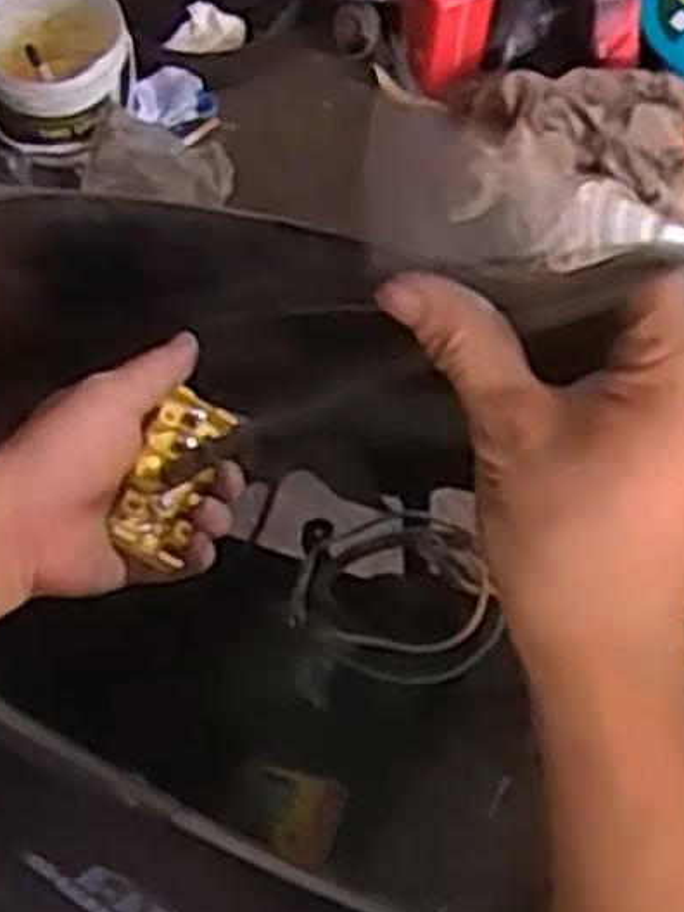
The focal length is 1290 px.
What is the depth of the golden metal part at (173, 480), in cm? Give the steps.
Edges: (202, 398), (136, 566)
Actual span ≈ 8.1 cm
Span in pixels = √((202 - 136)² + (566 - 398)²) = 180 px
Distance = focal length · actual span / span in pixels = 1290 · 8.1 / 180 = 58.0 cm
